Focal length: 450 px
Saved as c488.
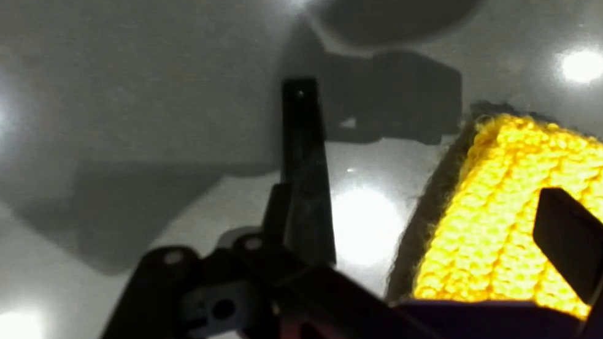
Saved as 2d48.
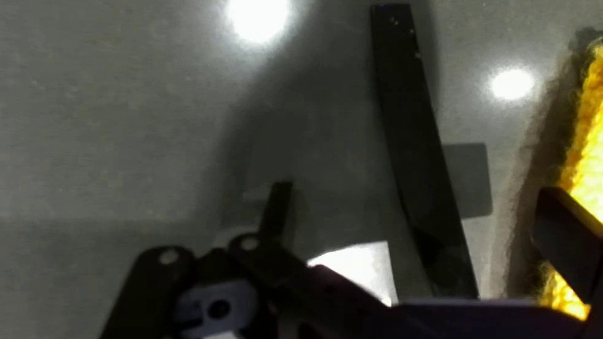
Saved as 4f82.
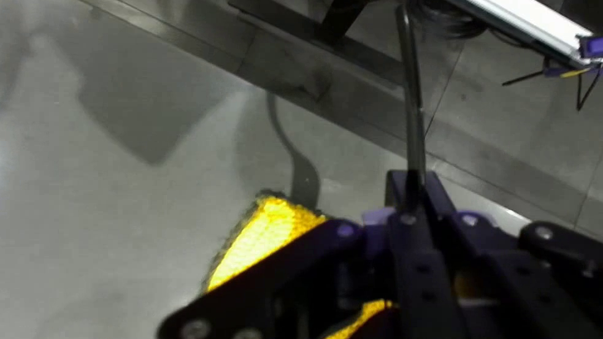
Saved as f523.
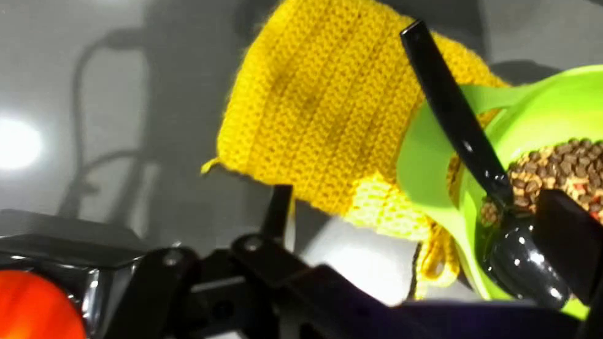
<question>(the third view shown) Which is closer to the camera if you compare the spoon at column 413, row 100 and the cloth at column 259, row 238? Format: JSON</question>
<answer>{"result": "spoon"}</answer>
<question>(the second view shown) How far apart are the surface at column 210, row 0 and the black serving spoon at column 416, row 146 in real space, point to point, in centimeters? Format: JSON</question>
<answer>{"result_cm": 8.9}</answer>
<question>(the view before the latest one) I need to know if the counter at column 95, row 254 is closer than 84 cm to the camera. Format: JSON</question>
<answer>{"result": true}</answer>
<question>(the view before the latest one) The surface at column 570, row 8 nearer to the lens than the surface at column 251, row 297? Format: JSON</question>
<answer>{"result": false}</answer>
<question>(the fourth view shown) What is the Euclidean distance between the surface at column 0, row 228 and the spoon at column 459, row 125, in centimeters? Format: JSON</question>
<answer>{"result_cm": 34.1}</answer>
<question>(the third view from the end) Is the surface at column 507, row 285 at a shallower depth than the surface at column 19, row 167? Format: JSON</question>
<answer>{"result": false}</answer>
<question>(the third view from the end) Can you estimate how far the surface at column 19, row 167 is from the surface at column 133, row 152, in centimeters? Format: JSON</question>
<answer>{"result_cm": 3.3}</answer>
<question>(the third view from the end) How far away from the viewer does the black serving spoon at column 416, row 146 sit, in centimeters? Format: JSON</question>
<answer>{"result_cm": 16.3}</answer>
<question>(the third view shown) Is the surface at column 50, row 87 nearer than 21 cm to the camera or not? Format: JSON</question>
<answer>{"result": false}</answer>
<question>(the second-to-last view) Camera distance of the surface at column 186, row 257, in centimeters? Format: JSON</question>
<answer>{"result_cm": 41.5}</answer>
